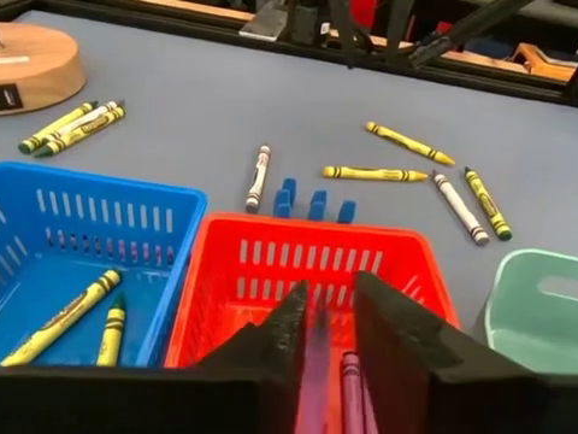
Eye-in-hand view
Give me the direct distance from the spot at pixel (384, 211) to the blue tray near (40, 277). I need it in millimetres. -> It's about 231 mm.
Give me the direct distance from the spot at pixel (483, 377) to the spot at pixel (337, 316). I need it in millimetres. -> It's about 178 mm.
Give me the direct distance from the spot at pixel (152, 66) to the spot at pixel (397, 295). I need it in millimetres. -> It's about 432 mm.
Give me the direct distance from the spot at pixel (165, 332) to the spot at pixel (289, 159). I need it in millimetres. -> It's about 212 mm.
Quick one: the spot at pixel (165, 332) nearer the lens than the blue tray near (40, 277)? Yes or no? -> Yes
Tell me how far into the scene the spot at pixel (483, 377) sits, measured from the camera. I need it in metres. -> Close to 0.045 m.
